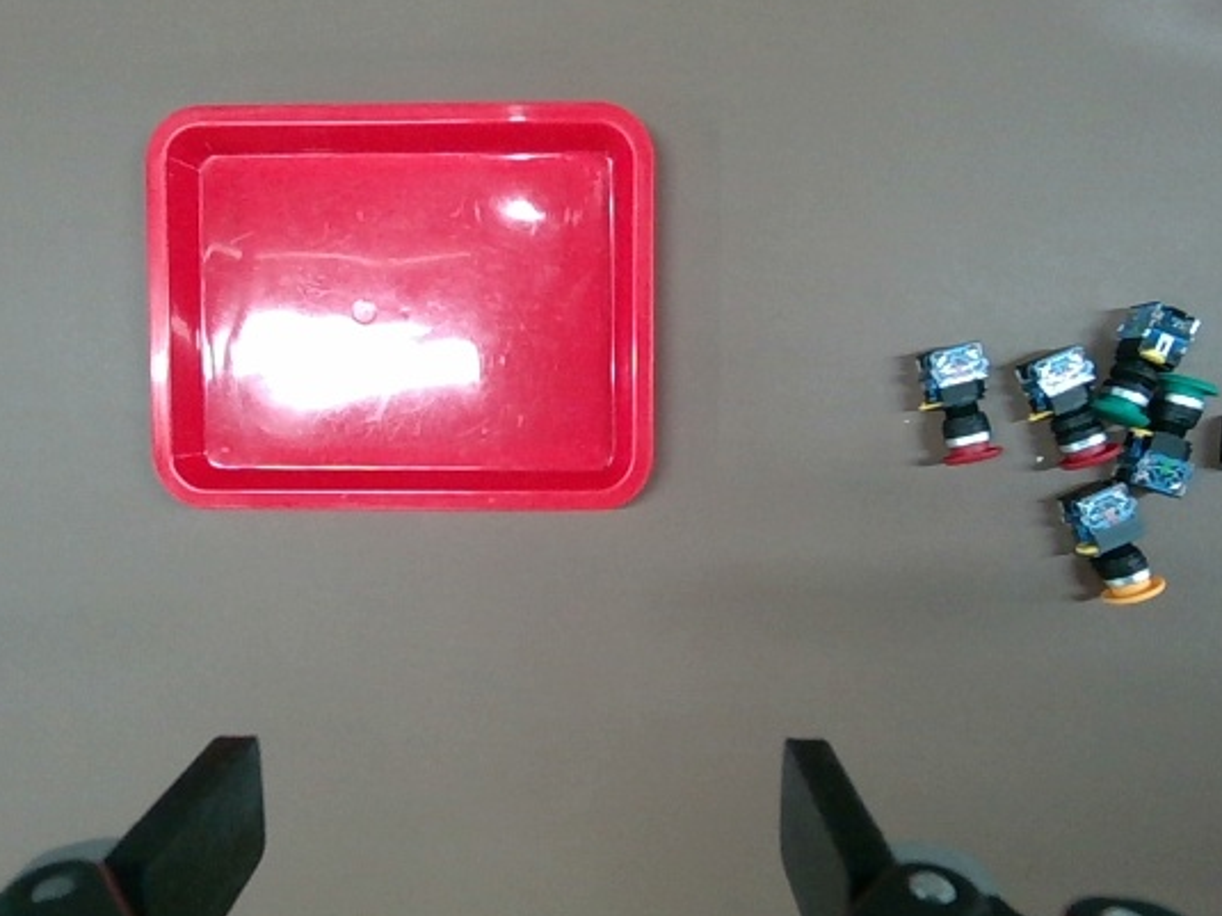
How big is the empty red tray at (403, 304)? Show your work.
Actual size ≈ 33.3 cm
Opposite edges: (149, 306), (654, 306)
Apparent size = 654 - 149 = 505 px
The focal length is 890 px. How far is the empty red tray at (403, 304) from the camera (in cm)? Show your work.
Distance from the camera = focal length × actual size / apparent size = 890 × 33.3 / 505 = 58.7 cm
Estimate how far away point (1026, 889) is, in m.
0.625
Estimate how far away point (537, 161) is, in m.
0.599
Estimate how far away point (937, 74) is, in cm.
59.4
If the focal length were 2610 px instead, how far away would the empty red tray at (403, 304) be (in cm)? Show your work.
Distance from the camera = focal length × actual size / apparent size = 2610 × 33.3 / 505 = 172.1 cm
